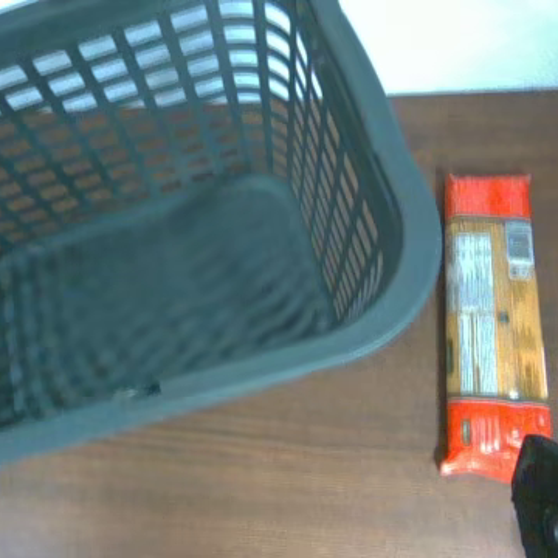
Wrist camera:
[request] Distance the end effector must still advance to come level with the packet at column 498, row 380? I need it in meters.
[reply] 0.306 meters
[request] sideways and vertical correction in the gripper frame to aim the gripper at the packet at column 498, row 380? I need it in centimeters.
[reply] Right: 21.7 centimeters / down: 20.3 centimeters
